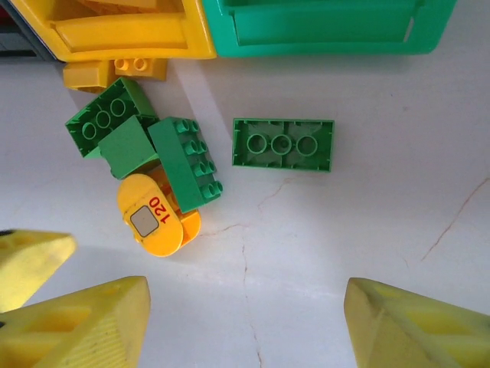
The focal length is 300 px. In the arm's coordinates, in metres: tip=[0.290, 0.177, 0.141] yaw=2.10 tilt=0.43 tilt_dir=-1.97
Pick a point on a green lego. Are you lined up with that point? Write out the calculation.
Green lego: pixel (279, 143)
Where the gripper would land: (294, 210)
Error right in the image ≈ -0.008 m
Error up in the image ≈ 0.048 m
Image right, in the arm's axes = (cos(yaw), sin(yaw)) = (cos(2.10), sin(2.10)) = (-0.505, 0.863)
Image up, in the arm's axes = (-sin(yaw), cos(yaw)) = (-0.863, -0.505)
Move = error right · image right + error up · image up = -0.008 · (-0.505, 0.863) + 0.048 · (-0.863, -0.505) = (-0.037, -0.031) m
Target = tip + move = (0.290, 0.177) + (-0.037, -0.031) = (0.253, 0.146) m
Distance to move = √((-0.037)² + (-0.031)²) = 0.048 m
Lined up (within 0.02 m)? 0.048 ≥ 0.02, so no
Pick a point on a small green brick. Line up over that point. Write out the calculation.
Small green brick: pixel (123, 100)
Where the gripper would land: (294, 210)
Error right in the image ≈ -0.123 m
Error up in the image ≈ 0.079 m
Image right, in the arm's axes = (cos(yaw), sin(yaw)) = (cos(2.10), sin(2.10)) = (-0.505, 0.863)
Image up, in the arm's axes = (-sin(yaw), cos(yaw)) = (-0.863, -0.505)
Move = error right · image right + error up · image up = -0.123 · (-0.505, 0.863) + 0.079 · (-0.863, -0.505) = (-0.006, -0.146) m
Target = tip + move = (0.290, 0.177) + (-0.006, -0.146) = (0.284, 0.031) m
Distance to move = √((-0.006)² + (-0.146)²) = 0.146 m
Already lined up (within 0.02 m)? 0.146 ≥ 0.02, so no
